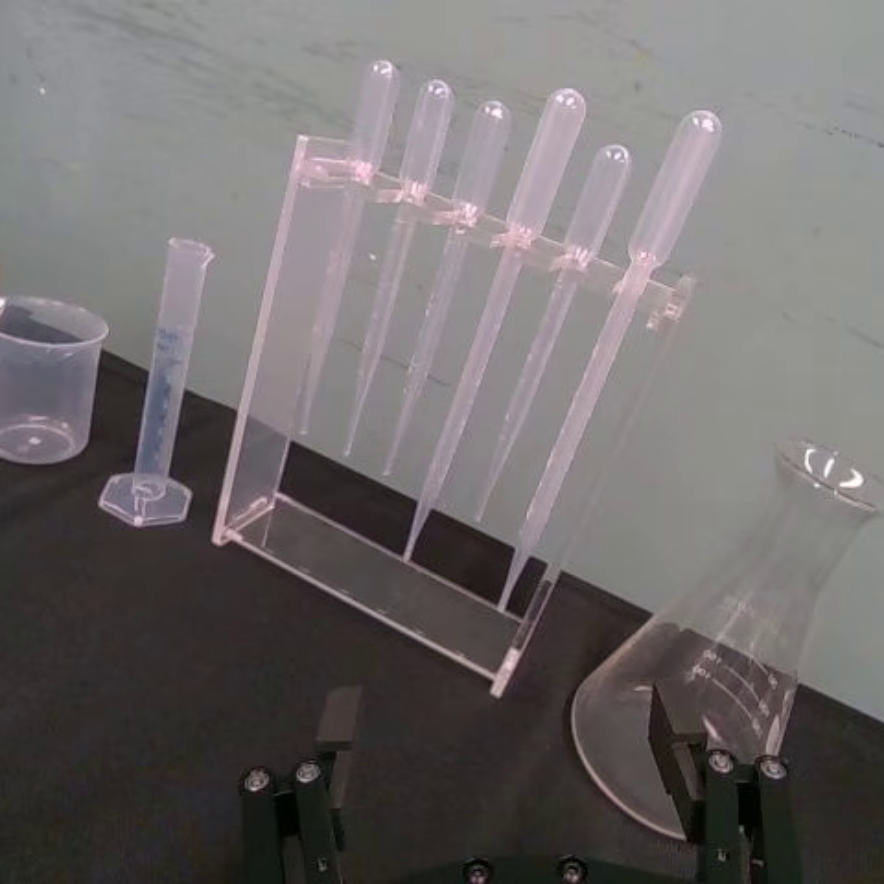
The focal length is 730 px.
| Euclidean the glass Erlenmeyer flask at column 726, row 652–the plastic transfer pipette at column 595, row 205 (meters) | 0.169 |
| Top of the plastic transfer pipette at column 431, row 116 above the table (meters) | 0.219 |
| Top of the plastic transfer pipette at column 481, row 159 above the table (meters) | 0.219 |
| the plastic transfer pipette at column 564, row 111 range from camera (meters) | 0.249 |
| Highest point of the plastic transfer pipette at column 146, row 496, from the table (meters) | 0.131 |
